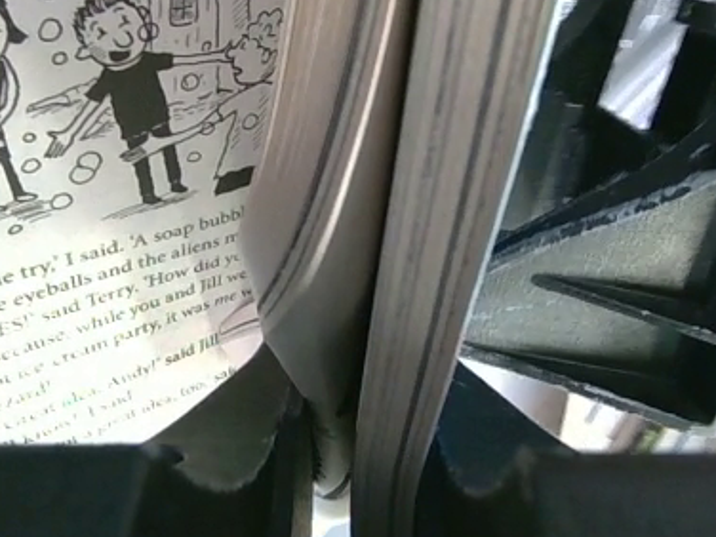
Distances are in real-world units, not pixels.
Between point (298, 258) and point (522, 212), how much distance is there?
0.203 meters

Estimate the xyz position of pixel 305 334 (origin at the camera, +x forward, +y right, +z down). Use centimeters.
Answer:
(8.6, -0.6, 0.7)

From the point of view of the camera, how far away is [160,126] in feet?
0.612

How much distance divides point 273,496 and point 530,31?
48 mm

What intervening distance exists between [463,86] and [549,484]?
0.114 feet

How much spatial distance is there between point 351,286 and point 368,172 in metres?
0.014

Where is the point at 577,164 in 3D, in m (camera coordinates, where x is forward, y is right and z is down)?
(0.265, 0.080, -0.038)

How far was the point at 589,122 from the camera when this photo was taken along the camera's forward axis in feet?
0.848

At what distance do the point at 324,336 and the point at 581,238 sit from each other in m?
0.102

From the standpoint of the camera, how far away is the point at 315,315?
0.274ft

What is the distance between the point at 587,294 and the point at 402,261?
0.111 metres

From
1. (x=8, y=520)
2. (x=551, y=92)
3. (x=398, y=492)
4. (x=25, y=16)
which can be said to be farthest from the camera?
(x=551, y=92)

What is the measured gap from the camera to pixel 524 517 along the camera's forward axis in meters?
0.044

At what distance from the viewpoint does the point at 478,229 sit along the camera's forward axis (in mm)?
70

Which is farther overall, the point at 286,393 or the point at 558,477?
the point at 286,393

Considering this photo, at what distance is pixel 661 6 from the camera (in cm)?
54.5

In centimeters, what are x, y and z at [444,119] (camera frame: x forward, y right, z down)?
(6.5, 0.8, -1.3)

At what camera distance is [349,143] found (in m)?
0.072

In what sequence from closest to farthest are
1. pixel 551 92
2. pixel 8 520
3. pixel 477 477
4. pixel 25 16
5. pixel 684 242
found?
1. pixel 8 520
2. pixel 477 477
3. pixel 25 16
4. pixel 684 242
5. pixel 551 92

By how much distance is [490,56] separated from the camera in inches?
2.39

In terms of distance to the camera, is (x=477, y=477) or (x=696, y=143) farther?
(x=696, y=143)

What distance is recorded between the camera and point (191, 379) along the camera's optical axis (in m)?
0.238

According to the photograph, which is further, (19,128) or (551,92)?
(551,92)
